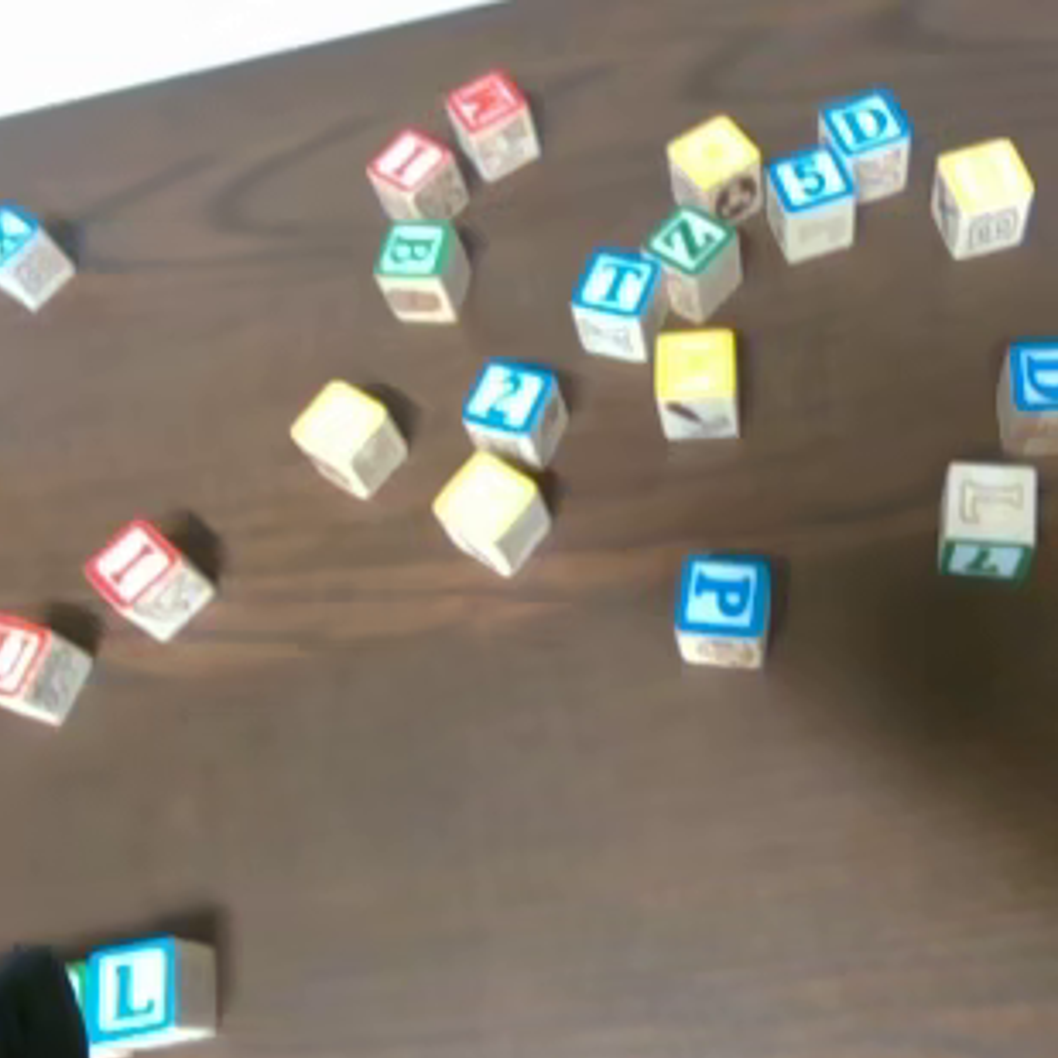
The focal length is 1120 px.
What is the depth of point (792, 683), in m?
0.403
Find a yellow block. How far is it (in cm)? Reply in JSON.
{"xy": [689, 347], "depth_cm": 43.0}
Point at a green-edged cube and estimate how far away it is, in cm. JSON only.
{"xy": [987, 515], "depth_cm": 38.3}
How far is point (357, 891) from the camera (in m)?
0.397
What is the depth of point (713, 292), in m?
0.460
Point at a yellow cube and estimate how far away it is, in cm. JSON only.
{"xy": [494, 511], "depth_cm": 41.5}
